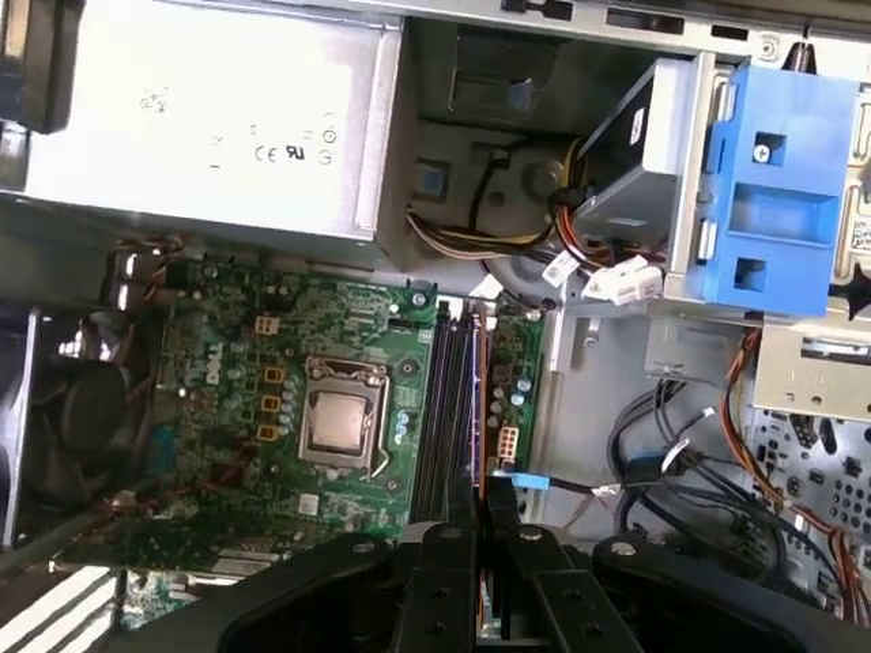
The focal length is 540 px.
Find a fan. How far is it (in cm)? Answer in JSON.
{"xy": [74, 461], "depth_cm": 23.1}
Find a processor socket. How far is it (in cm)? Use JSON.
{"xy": [346, 391], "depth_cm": 33.4}
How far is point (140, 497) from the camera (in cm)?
32.6
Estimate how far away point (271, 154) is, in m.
0.193
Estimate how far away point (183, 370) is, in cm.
33.9
